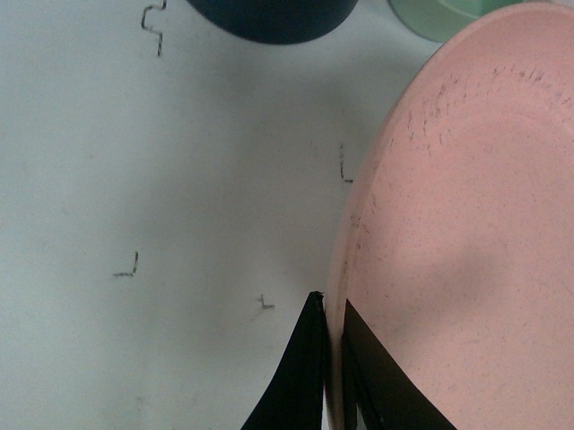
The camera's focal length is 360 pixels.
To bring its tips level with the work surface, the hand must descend 126 mm.
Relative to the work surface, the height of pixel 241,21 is 19 mm.
